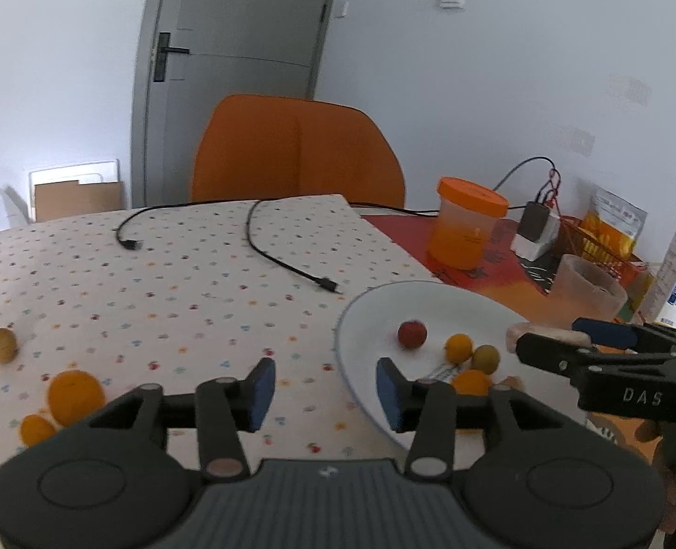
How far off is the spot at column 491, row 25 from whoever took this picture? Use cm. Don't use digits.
seventy-one centimetres
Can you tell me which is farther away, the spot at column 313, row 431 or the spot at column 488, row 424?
the spot at column 313, row 431
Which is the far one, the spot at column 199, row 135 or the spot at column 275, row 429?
the spot at column 199, row 135
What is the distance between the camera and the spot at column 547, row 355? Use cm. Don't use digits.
seventeen centimetres
